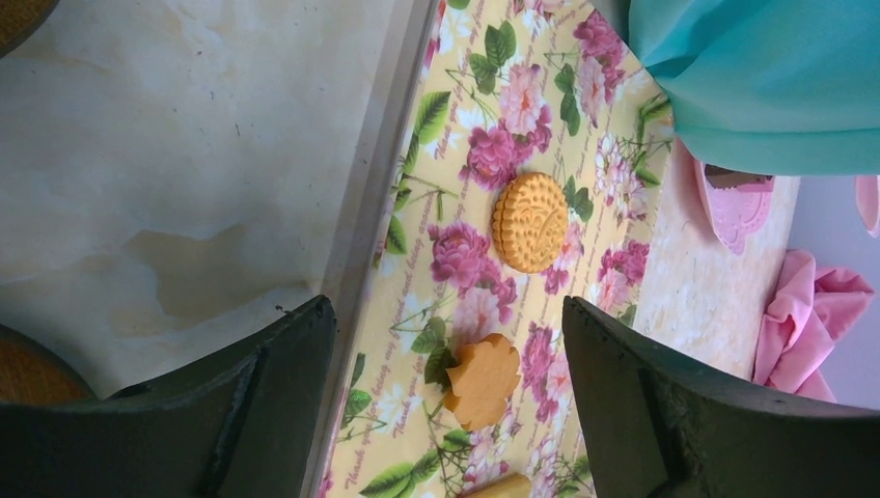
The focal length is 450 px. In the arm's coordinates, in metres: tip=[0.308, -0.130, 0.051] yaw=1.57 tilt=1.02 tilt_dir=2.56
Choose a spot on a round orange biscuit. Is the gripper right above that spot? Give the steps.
Round orange biscuit: at (529, 217)
Where the gripper would land: (387, 292)
Error right in the picture ≈ 0.071 m
Error up in the picture ≈ 0.030 m
Picture right, in the arm's axes = (cos(yaw), sin(yaw)) = (cos(1.57), sin(1.57)) = (0.001, 1.000)
Picture up, in the arm's axes = (-sin(yaw), cos(yaw)) = (-1.000, 0.001)
Move = error right * picture right + error up * picture up = 0.071 * (0.001, 1.000) + 0.030 * (-1.000, 0.001) = (-0.030, 0.071) m
Goal = tip + move = (0.308, -0.130) + (-0.030, 0.071) = (0.278, -0.059) m
Distance to move = sqrt((-0.030)^2 + 0.071^2) = 0.077 m
Lined up (within 0.02 m)? 0.077 >= 0.02, so no
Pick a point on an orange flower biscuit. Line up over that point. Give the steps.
Orange flower biscuit: at (484, 378)
Where the gripper would land: (387, 292)
Error right in the picture ≈ 0.041 m
Error up in the picture ≈ -0.040 m
Picture right, in the arm's axes = (cos(yaw), sin(yaw)) = (cos(1.57), sin(1.57)) = (0.001, 1.000)
Picture up, in the arm's axes = (-sin(yaw), cos(yaw)) = (-1.000, 0.001)
Move = error right * picture right + error up * picture up = 0.041 * (0.001, 1.000) + (-0.040) * (-1.000, 0.001) = (0.040, 0.041) m
Goal = tip + move = (0.308, -0.130) + (0.040, 0.041) = (0.348, -0.089) m
Distance to move = sqrt(0.040^2 + 0.041^2) = 0.057 m
Lined up to begin with (within 0.02 m)? 0.057 >= 0.02, so no
